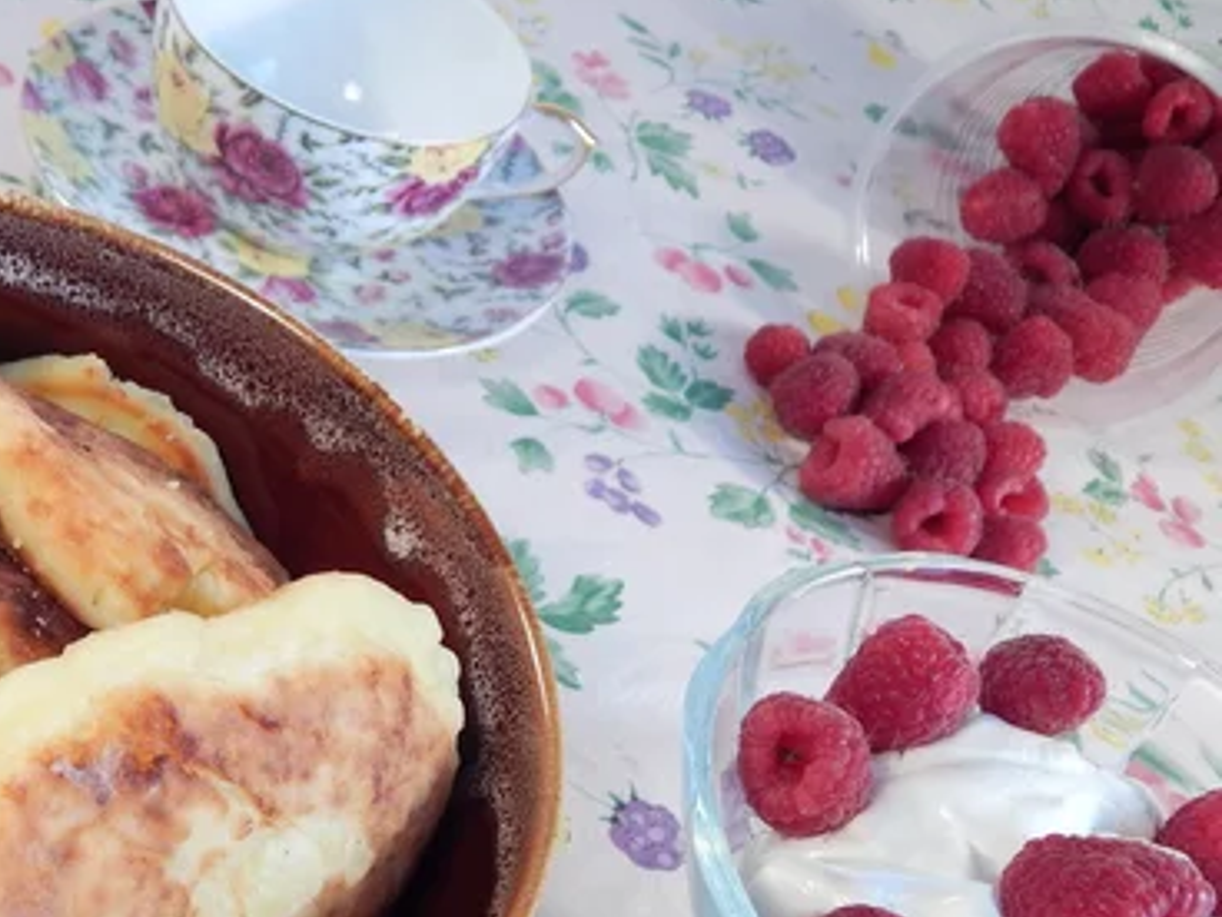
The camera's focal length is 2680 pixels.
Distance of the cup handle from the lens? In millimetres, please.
roughly 596mm

